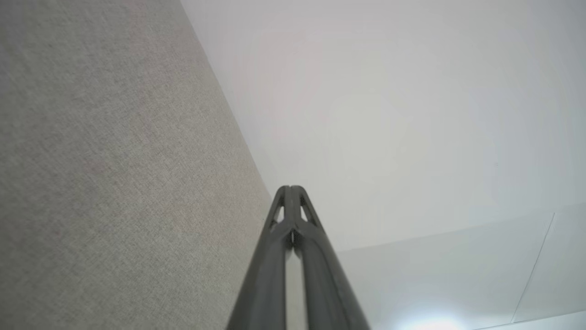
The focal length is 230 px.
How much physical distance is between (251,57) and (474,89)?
50.2 centimetres

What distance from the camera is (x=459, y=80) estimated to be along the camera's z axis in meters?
0.48

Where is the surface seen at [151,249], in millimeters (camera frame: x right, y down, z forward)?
(-111, 72, 172)

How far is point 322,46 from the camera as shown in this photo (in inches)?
18.68

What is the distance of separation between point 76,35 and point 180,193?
5.83 inches

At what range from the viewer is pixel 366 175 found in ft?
2.10

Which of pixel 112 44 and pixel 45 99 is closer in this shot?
pixel 45 99

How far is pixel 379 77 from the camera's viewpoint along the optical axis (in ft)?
1.63

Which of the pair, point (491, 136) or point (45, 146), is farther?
point (491, 136)

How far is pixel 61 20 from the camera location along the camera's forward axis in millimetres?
149

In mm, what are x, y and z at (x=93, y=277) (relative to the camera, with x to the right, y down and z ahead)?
(-125, 76, 133)

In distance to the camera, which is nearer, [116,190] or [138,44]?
[116,190]

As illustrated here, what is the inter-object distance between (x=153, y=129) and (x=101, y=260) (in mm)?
112

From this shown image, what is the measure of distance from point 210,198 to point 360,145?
44.4cm

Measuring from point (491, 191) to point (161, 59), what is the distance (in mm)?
832

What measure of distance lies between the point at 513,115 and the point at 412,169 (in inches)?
10.07

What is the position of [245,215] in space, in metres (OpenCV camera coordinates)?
(-0.066, 0.080, 0.308)

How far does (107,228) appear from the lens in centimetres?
14.6

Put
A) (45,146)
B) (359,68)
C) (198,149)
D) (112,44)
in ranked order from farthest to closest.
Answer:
(359,68)
(198,149)
(112,44)
(45,146)

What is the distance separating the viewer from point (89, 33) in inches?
6.63

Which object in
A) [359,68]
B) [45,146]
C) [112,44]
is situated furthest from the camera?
[359,68]

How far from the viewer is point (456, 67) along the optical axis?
0.46 m

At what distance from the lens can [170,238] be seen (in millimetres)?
189
